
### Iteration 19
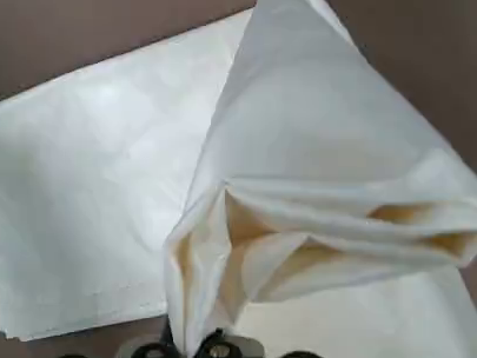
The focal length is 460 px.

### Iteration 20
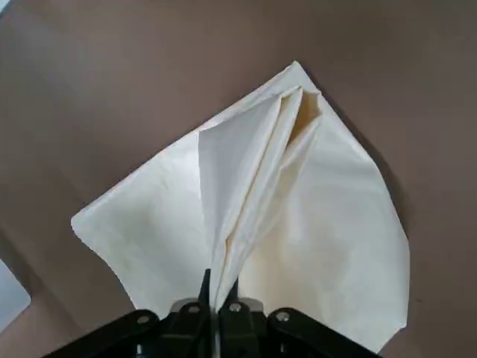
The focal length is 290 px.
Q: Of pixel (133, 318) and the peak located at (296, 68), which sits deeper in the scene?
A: the peak located at (296, 68)
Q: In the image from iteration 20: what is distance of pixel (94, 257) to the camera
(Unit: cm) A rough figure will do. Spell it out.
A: forty-two centimetres
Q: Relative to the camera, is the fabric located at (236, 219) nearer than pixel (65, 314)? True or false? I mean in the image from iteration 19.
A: true
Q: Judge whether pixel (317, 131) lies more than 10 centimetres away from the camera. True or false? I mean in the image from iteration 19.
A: true
